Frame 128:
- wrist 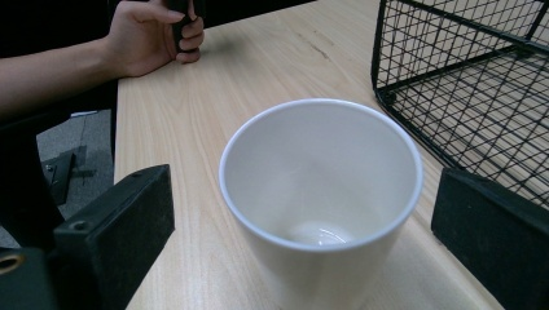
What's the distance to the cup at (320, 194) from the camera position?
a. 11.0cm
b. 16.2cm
b
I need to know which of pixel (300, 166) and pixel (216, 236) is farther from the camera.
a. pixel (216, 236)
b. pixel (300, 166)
a
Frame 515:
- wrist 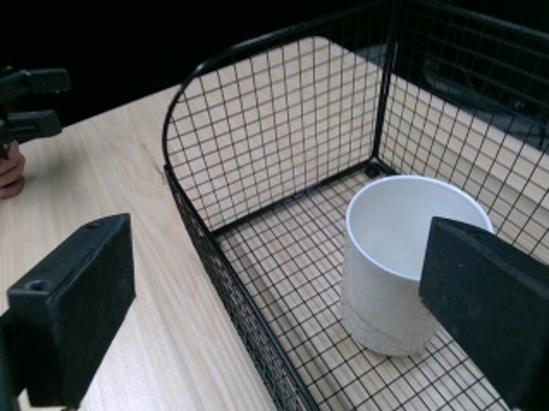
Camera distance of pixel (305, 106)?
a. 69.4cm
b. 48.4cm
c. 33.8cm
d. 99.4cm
b
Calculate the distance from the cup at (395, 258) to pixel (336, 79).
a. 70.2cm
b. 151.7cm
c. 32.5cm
c
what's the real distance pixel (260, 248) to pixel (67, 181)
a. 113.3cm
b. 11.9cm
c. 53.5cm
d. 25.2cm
d
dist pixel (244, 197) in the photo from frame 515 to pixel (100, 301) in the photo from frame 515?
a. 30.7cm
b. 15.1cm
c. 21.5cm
a
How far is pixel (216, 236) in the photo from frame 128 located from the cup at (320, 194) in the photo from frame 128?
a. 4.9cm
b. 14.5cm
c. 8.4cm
c
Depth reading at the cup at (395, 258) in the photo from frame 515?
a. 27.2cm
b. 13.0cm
a
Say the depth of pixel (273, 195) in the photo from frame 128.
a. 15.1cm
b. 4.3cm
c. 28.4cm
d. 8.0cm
a
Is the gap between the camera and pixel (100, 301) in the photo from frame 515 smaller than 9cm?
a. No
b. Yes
b
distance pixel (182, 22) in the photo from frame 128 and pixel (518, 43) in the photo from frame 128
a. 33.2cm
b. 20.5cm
a
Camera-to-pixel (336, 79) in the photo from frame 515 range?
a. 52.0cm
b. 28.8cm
a
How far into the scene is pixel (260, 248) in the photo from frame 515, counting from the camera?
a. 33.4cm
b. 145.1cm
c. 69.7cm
a
